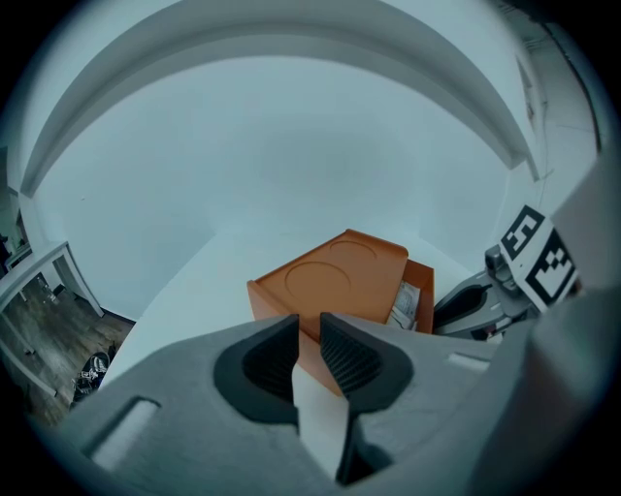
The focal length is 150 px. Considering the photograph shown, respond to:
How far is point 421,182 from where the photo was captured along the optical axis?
442 mm

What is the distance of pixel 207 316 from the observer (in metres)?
0.201

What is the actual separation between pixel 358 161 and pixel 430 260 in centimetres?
38.2

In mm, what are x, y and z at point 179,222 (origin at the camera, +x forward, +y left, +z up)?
(394, 443, 82)

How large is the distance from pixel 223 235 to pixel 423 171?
72.8 centimetres

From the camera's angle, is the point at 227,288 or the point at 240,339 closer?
the point at 240,339

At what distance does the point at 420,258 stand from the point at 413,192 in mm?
247

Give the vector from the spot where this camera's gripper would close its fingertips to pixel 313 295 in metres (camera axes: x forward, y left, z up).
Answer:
(0.046, 0.005, -0.001)

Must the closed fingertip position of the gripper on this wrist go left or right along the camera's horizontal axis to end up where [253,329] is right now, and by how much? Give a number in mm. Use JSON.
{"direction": "left", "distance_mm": 42}

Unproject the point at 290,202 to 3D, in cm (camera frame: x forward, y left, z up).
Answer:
(42.6, 6.2, 13.2)

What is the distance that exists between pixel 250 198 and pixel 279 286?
0.339 metres

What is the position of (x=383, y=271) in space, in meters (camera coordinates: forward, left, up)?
(0.200, -0.106, -0.037)

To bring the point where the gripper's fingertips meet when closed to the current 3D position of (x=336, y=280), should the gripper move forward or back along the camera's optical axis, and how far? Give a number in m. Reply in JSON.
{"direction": "forward", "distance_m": 0.069}

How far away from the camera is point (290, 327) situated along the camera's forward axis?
9.3cm

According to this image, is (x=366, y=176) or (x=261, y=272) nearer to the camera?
(x=261, y=272)

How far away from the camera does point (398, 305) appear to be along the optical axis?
20.4 cm

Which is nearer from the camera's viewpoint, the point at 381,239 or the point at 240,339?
the point at 240,339

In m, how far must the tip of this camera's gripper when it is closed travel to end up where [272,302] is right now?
0.059

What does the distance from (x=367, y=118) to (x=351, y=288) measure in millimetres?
477

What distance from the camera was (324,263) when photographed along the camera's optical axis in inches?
8.13

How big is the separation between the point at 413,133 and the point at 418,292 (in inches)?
20.00

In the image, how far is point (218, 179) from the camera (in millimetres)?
364

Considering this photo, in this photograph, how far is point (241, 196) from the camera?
1.300ft

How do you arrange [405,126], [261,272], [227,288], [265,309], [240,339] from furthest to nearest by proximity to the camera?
[405,126]
[261,272]
[227,288]
[265,309]
[240,339]

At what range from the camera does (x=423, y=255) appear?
41.1 cm

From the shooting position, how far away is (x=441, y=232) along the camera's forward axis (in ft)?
1.827

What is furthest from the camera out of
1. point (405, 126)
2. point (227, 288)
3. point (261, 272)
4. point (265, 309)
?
point (405, 126)
